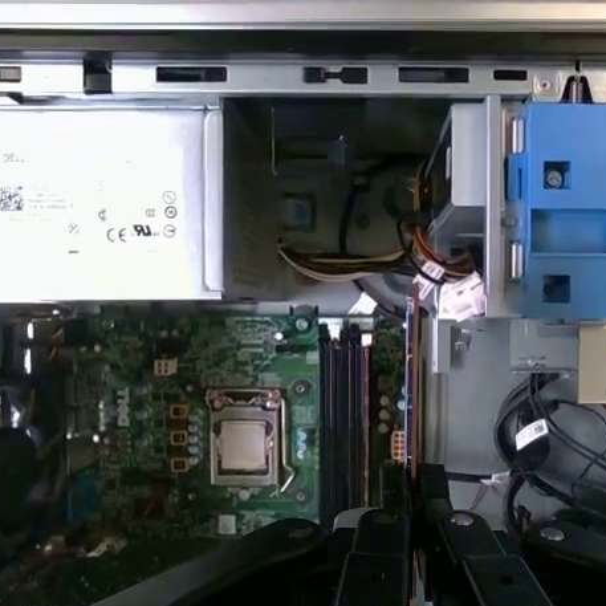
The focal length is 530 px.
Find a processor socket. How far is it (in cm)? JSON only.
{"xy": [247, 417], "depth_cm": 35.3}
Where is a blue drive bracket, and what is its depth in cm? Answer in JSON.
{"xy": [569, 179], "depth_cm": 20.0}
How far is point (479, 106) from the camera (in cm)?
20.7
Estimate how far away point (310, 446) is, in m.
0.359
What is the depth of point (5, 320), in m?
0.285
